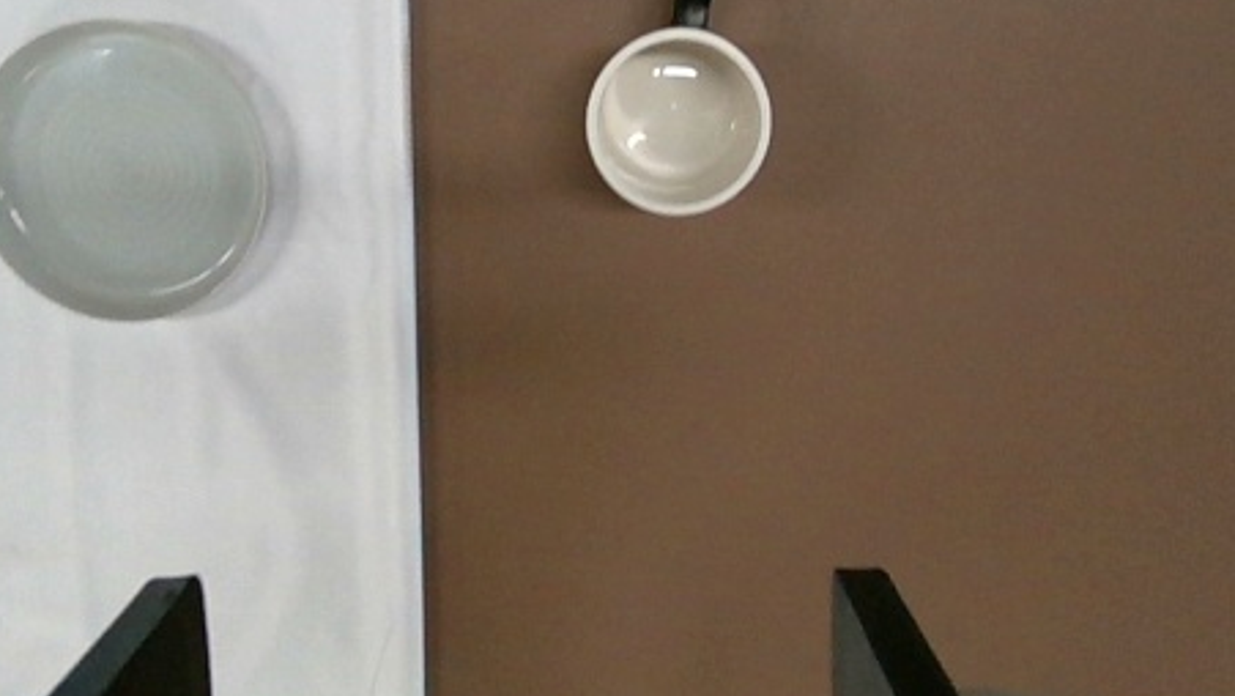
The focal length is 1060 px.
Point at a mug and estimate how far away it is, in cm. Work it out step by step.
Pixel: (677, 119)
Opposite edges: (616, 193), (741, 50)
Apparent size = √((741 - 616)² + (193 - 50)²) = 190 px
True size ≈ 10.9 cm
Distance = focal length · true size / apparent size = 1060 · 10.9 / 190 = 60.8 cm
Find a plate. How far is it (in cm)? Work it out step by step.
Pixel: (119, 143)
Opposite edges: (119, 23), (119, 319)
Apparent size = 319 - 23 = 296 px
True size ≈ 18.0 cm
Distance = focal length · true size / apparent size = 1060 · 18.0 / 296 = 64.5 cm
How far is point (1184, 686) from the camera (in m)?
0.673
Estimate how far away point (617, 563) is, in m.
0.678
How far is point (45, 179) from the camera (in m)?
0.648
